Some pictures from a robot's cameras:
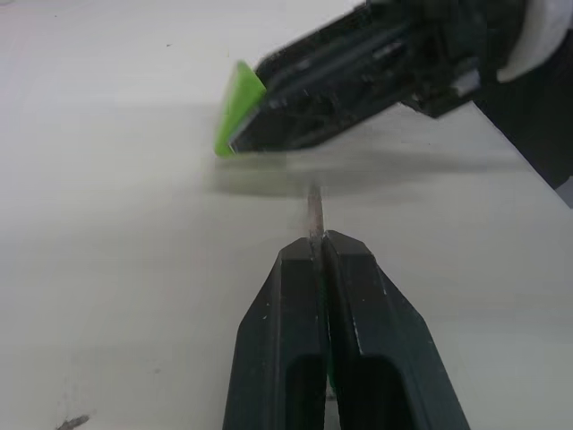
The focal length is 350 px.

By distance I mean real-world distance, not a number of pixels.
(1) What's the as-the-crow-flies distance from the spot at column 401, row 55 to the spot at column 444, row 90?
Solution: Roughly 0.021 m in a straight line.
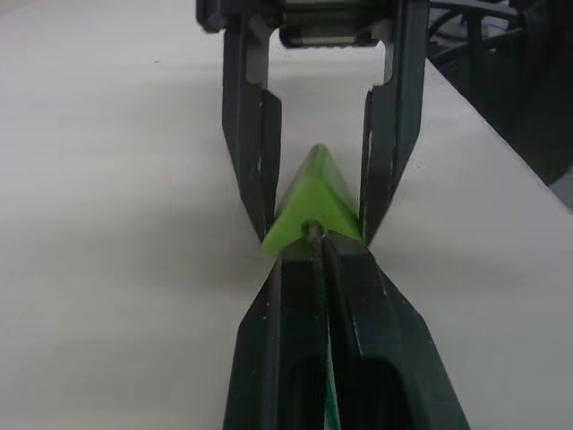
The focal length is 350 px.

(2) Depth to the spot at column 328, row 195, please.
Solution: Its depth is about 0.105 m.
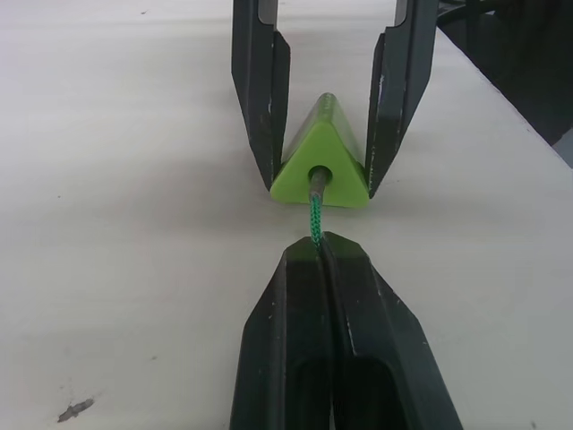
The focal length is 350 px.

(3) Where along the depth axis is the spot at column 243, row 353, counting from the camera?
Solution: It's about 0.063 m away.
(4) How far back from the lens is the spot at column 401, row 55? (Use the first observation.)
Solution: The camera is 0.107 m from the spot at column 401, row 55.
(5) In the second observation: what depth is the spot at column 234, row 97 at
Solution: Roughly 0.108 m from the viewpoint.
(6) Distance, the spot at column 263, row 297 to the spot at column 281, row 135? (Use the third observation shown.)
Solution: 0.058 m or so.
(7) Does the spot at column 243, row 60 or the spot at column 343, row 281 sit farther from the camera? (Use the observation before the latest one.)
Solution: The spot at column 243, row 60 sits farther back.
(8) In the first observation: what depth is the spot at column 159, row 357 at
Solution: That's 0.089 m.
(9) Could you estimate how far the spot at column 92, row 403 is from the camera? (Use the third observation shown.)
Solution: The camera is 0.086 m from the spot at column 92, row 403.
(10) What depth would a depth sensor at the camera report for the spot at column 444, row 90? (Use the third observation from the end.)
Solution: Its depth is about 0.116 m.
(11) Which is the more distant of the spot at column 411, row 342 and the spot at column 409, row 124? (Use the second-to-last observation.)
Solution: The spot at column 409, row 124 is farther.
